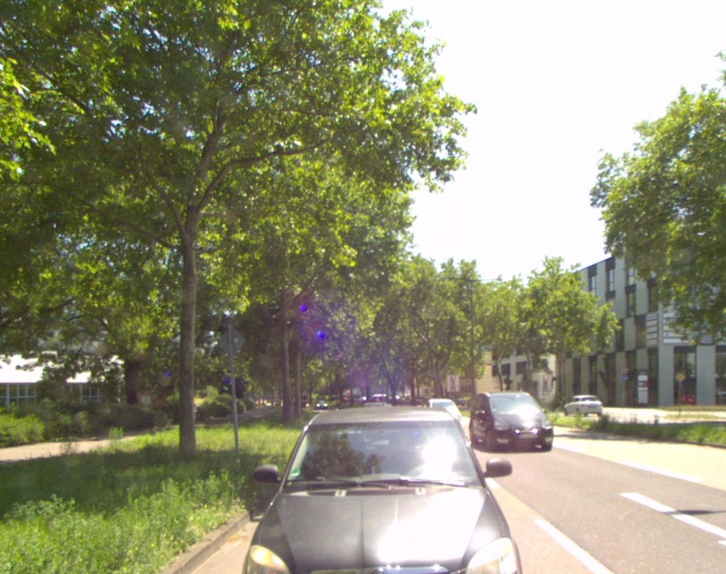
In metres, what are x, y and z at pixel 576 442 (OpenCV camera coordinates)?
(7.30, 5.22, 19.14)

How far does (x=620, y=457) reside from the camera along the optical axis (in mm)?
14435

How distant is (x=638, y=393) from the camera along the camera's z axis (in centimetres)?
5635

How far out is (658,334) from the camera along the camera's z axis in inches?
2411

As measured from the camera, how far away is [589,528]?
6818mm

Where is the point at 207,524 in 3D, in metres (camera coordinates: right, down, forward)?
(-1.82, 2.79, 6.69)

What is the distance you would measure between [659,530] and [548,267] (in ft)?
204

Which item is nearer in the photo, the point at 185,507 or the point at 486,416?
the point at 185,507

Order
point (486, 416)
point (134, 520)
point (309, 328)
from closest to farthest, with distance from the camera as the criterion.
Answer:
1. point (134, 520)
2. point (486, 416)
3. point (309, 328)

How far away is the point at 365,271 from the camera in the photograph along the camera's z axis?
33.7 metres

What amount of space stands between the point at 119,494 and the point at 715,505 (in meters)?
9.20

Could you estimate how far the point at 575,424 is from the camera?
87.1 ft

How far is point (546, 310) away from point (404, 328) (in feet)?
47.6

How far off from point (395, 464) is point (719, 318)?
33.1 metres

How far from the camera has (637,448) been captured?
16319 millimetres

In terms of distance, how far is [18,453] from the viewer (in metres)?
17.5

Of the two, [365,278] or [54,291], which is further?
[365,278]

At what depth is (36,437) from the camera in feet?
65.4

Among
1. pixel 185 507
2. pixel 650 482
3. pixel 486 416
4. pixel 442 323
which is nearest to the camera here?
pixel 185 507

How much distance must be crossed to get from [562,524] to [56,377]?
38.2 metres

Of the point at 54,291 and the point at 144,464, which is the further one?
the point at 54,291

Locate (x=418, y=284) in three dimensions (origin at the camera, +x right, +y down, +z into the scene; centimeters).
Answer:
(495, -6, 5191)

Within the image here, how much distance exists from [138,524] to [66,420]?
59.4 ft
